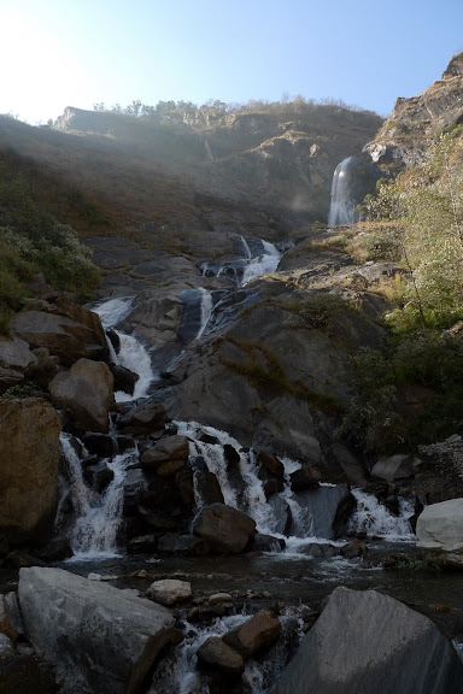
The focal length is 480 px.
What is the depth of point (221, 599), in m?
6.914
